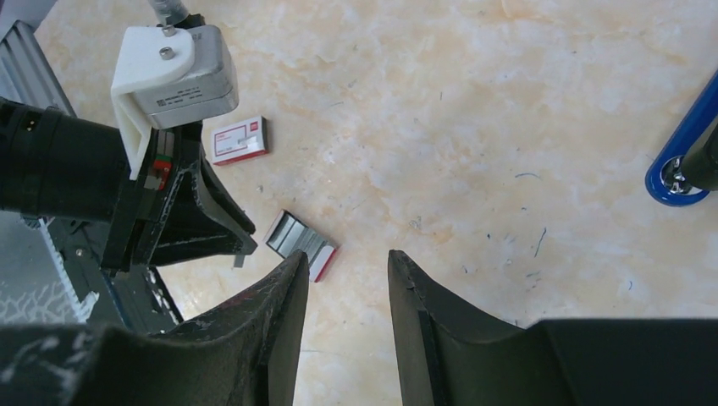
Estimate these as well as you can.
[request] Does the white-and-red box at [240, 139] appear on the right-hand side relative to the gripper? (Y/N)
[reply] N
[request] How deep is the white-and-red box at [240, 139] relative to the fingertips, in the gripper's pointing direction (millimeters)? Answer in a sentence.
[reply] The along-axis distance from the fingertips to the white-and-red box at [240, 139] works out to 228 mm.
